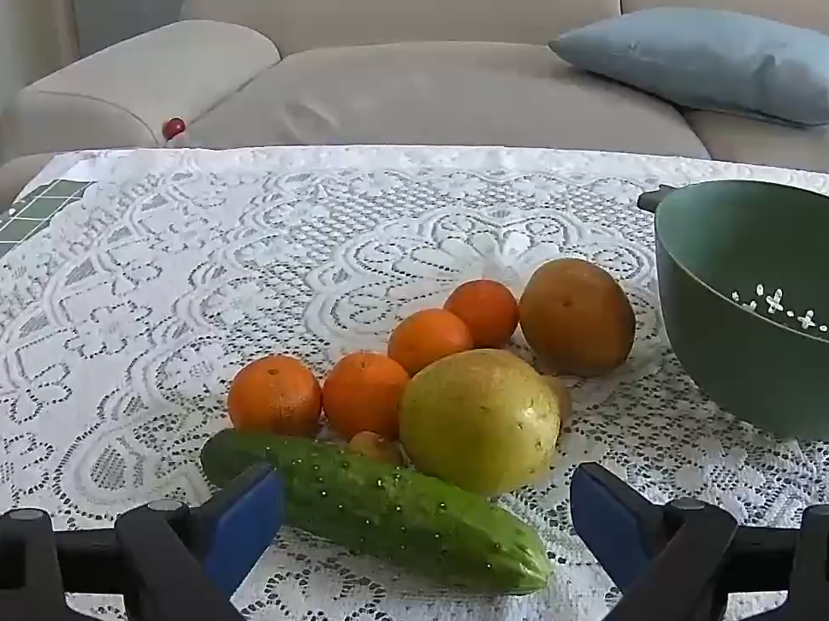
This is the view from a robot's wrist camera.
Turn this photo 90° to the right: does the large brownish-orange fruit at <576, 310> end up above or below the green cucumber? below
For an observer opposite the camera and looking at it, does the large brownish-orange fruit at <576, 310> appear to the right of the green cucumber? no
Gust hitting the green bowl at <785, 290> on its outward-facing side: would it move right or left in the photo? left
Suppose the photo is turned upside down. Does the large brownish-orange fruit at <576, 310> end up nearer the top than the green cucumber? no
